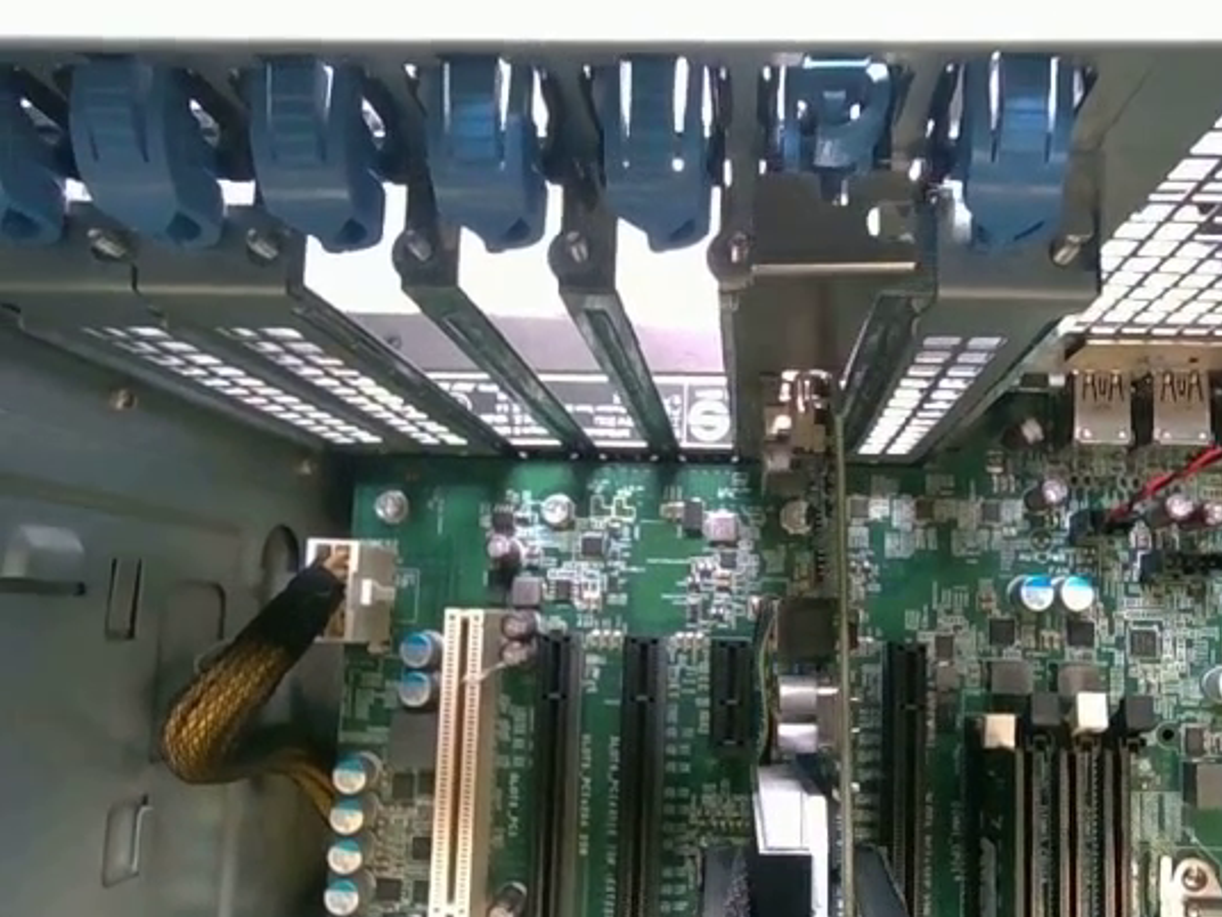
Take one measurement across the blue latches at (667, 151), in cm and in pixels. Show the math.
Physical size ~ 1.2 cm
Endpoints: (606, 159), (707, 146)
Size in the image = sqrt((707 - 606)**2 + (159 - 146)**2) = 102 px
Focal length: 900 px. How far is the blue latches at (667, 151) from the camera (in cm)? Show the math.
Distance = focal length * physical size / size in the image = 900 * 1.2 / 102 = 10.6 cm
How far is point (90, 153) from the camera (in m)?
0.101
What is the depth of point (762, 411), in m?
0.174
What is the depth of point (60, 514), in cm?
14.0
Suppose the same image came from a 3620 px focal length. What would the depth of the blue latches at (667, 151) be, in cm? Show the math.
Distance = focal length * physical size / size in the image = 3620 * 1.2 / 102 = 42.6 cm
